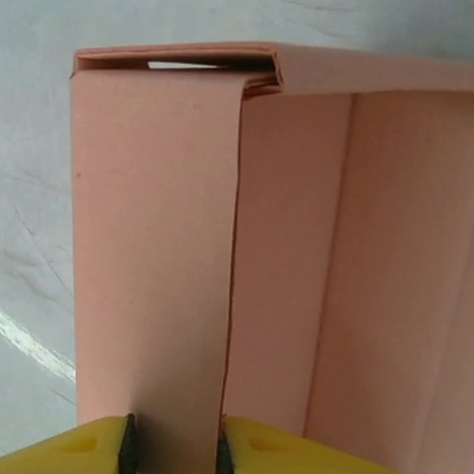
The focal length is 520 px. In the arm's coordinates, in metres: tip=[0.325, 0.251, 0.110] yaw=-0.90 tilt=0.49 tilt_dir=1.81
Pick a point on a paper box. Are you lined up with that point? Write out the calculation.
Paper box: at (335, 246)
Where the gripper would land: (173, 444)
Offset right in the image: about 0.012 m
Offset up in the image: about 0.015 m
Image right, in the arm's axes = (cos(yaw), sin(yaw)) = (cos(-0.90), sin(-0.90)) = (0.622, -0.783)
Image up, in the arm's axes = (-sin(yaw), cos(yaw)) = (0.783, 0.622)
Move = offset right * image right + offset up * image up = 0.012 * (0.622, -0.783) + 0.015 * (0.783, 0.622) = (0.019, 0.000) m
Target = tip + move = (0.325, 0.251) + (0.019, 0.000) = (0.344, 0.251) m
Length of the move = sqrt(0.019^2 + 0.000^2) = 0.019 m
Lined up (within 0.02 m)? 0.019 < 0.02, so yes
